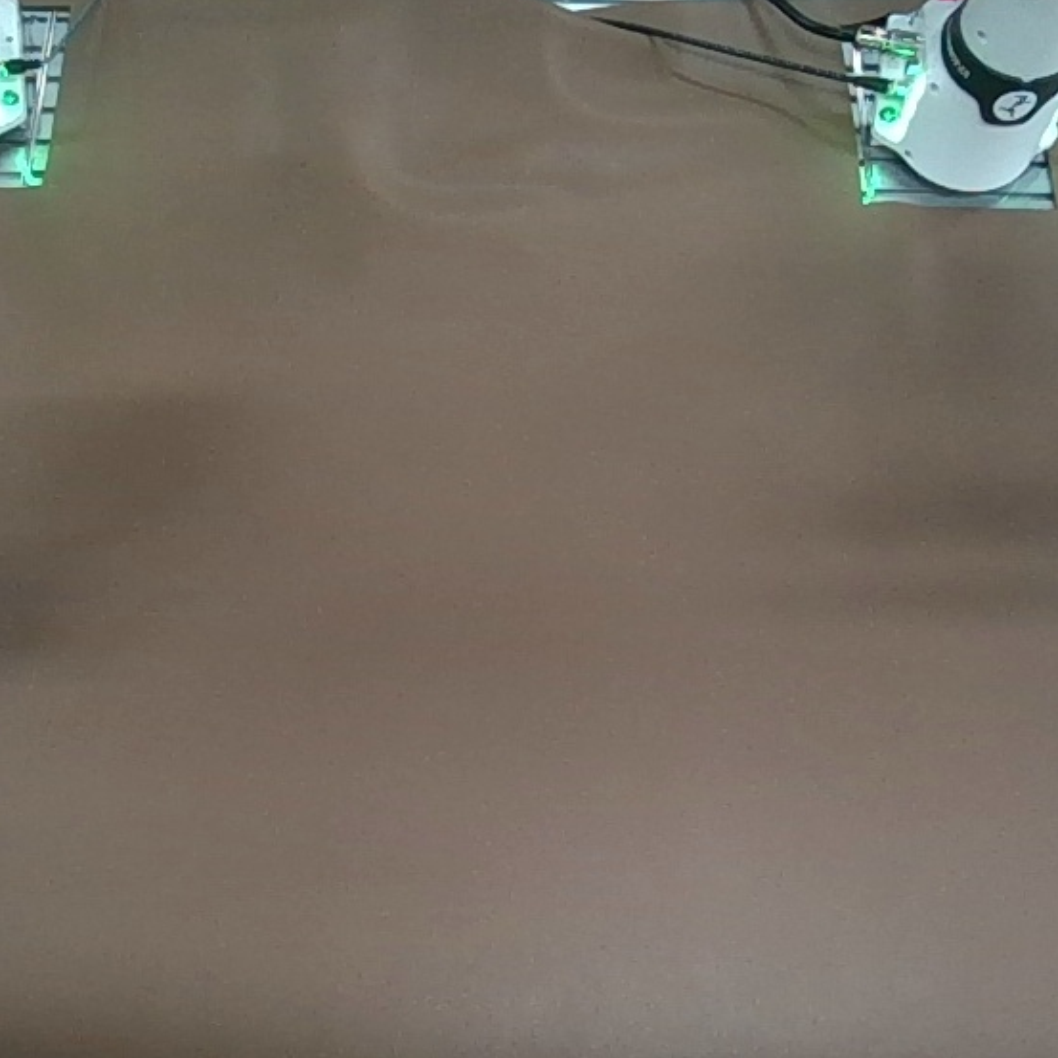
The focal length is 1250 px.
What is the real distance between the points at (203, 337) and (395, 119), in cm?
30.4
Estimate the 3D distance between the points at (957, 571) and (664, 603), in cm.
26.5
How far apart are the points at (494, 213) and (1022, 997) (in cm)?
84.4
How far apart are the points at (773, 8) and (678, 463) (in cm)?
54.2
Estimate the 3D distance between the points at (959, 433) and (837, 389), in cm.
11.9
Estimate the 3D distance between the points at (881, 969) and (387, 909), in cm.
40.3
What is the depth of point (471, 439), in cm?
116.1
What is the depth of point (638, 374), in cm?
118.1
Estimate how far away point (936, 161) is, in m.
1.228
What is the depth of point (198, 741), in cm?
107.0
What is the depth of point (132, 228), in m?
1.230
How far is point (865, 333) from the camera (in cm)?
119.1
